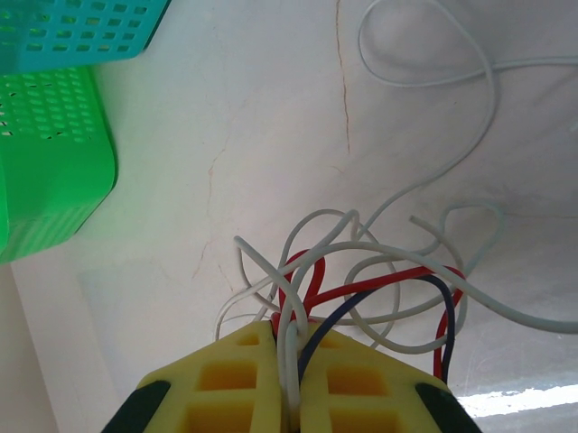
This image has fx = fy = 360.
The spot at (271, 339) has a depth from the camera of 3 in.
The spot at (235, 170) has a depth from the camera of 8 in.
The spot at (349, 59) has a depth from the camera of 6 in.
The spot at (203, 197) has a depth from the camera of 9 in.
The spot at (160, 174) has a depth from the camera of 10 in.
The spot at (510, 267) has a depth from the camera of 5 in.
